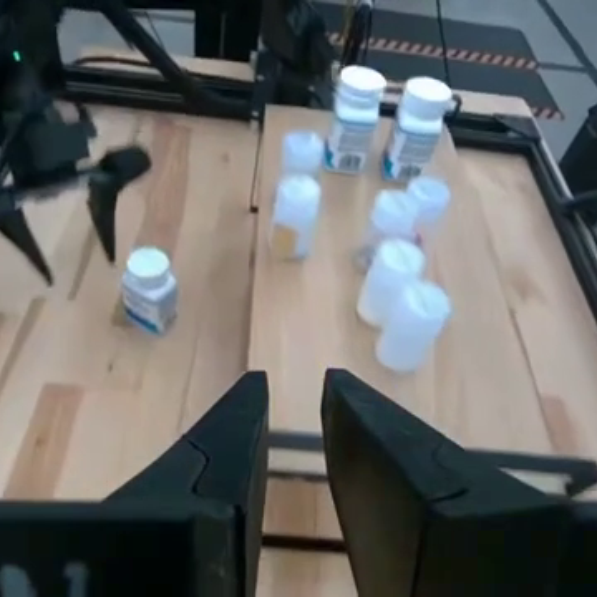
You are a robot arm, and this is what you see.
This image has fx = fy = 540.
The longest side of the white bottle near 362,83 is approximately 4 inches.
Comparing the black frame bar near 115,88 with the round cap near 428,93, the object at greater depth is the black frame bar.
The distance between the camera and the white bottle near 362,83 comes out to 18 inches.
